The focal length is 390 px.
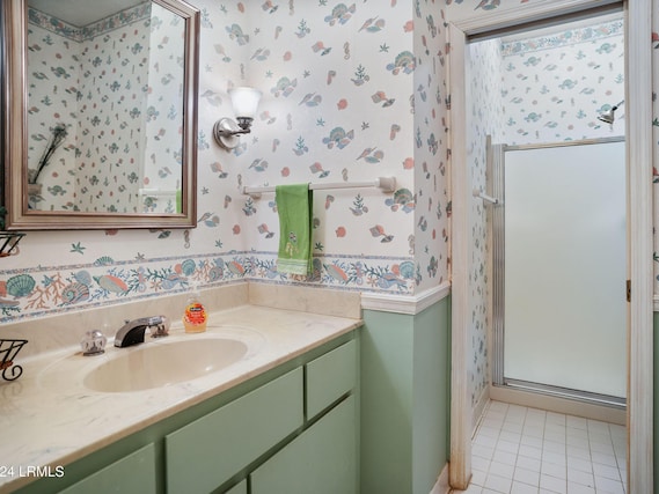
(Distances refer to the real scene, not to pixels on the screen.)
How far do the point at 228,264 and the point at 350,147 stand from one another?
2.41ft

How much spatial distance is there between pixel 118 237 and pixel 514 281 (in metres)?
2.47

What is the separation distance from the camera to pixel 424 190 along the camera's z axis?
1.52 metres

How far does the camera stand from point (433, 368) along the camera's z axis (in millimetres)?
1648

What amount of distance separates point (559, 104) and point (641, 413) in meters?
2.23

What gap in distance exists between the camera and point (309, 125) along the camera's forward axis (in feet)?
5.43

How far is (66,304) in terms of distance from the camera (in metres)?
1.19

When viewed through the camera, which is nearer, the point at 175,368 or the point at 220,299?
the point at 175,368

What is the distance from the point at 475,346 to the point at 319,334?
1451 millimetres

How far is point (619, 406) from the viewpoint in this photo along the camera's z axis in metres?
2.35

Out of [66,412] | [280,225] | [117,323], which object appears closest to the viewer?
[66,412]

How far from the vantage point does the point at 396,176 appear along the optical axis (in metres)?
1.47

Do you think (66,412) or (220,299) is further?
(220,299)

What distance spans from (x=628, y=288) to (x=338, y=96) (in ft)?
4.51

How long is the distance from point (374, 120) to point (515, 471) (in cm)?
183

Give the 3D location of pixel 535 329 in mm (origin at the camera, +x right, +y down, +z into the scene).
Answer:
(1433, 571, 2664)

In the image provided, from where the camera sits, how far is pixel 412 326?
144 cm

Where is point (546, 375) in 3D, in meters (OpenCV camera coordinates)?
(1.48, 0.88, 2.62)

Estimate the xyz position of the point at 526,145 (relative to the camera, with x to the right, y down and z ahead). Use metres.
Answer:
(1.37, -0.71, 2.67)

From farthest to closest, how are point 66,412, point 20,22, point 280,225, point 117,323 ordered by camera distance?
point 280,225, point 117,323, point 20,22, point 66,412

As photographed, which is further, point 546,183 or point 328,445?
point 546,183

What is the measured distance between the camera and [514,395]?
8.70ft

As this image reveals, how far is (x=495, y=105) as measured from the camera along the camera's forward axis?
9.02 ft
